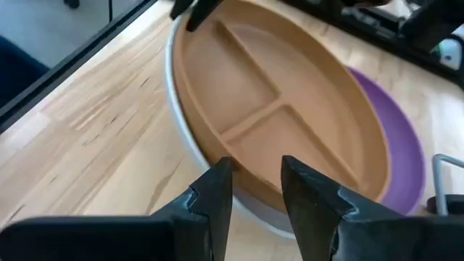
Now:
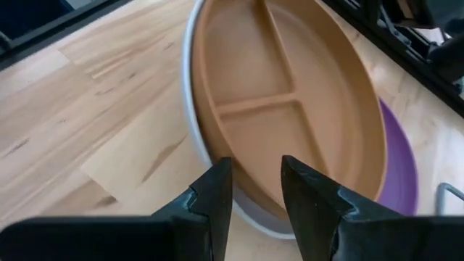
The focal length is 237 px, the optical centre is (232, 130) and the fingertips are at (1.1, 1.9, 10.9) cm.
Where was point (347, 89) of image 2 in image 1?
[328, 84]
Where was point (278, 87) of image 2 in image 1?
[264, 97]
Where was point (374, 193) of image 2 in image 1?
[381, 187]
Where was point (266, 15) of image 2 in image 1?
[229, 34]
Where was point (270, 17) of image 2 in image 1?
[233, 34]
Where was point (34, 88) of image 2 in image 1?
[22, 154]
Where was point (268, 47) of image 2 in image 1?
[242, 63]
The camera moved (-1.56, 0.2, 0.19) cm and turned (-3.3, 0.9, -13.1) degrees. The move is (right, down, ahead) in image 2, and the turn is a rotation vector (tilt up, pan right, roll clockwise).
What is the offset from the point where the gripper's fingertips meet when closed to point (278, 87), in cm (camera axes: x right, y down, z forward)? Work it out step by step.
Same point in image 1: (264, 97)
Lens distortion: small
Corrected for the turn = (264, 97) rotated by (3.3, -0.9, 13.1) degrees = (269, 91)
Shift in x = 269 - 278 = -9 px, too small to triangulate
Depth by eye ≈ 17.1 cm
Right of the camera = (x - centre x) × depth / focal length = (278 - 232) × 17.1 / 237 = 3.3 cm
Down from the camera = (y - centre y) × depth / focal length = (87 - 130) × 17.1 / 237 = -3.1 cm
Offset = (right, down, depth) - fingertips = (3.3, -3.1, 17.1) - (1.1, 1.9, 10.9) = (2.2, -5.0, 6.2) cm
Between the fingers? no
